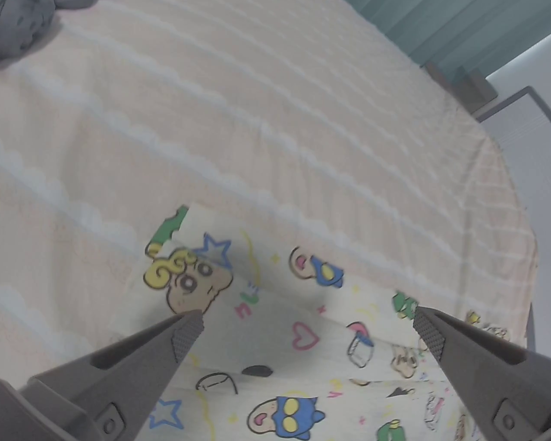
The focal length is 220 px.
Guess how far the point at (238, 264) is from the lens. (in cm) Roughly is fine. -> Roughly 15 centimeters.
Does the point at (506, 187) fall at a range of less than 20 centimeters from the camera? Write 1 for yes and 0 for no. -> 0
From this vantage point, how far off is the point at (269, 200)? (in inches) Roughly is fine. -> Roughly 8 inches.
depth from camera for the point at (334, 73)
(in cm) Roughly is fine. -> Roughly 34 centimeters.
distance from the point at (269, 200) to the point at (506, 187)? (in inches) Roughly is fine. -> Roughly 31 inches.
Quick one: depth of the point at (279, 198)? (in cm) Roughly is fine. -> Roughly 20 centimeters.
